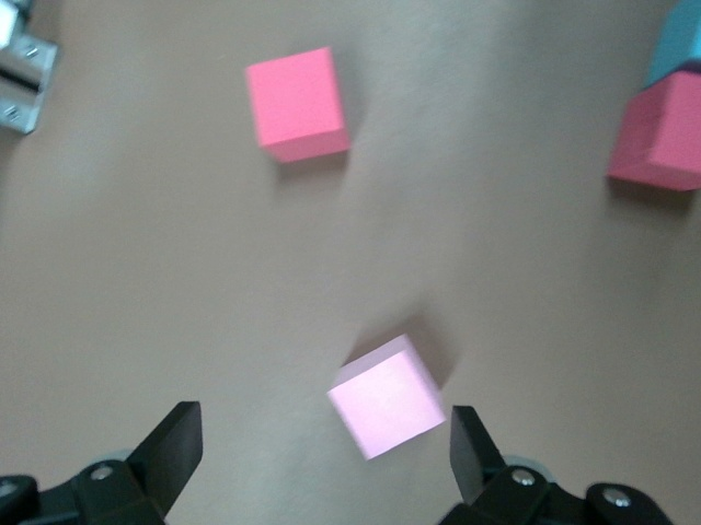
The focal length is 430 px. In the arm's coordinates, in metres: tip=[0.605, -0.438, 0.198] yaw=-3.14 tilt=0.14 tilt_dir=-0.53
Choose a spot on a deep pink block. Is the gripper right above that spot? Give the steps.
Deep pink block: pixel (658, 148)
Where the gripper would land: (372, 335)
Error right in the picture ≈ 0.201 m
Error up in the picture ≈ 0.138 m
Picture right, in the arm's axes = (cos(yaw), sin(yaw)) = (cos(-3.14), sin(-3.14)) = (-1.000, -0.002)
Picture up, in the arm's axes = (-sin(yaw), cos(yaw)) = (0.002, -1.000)
Move = error right × picture right + error up × picture up = 0.201 × (-1.000, -0.002) + 0.138 × (0.002, -1.000) = (-0.201, -0.138) m
Goal = tip + move = (0.605, -0.438) + (-0.201, -0.138) = (0.404, -0.576) m
Length of the move = √((-0.201)² + (-0.138)²) = 0.244 m
Lined up (within 0.02 m)? 0.244 ≥ 0.02, so no
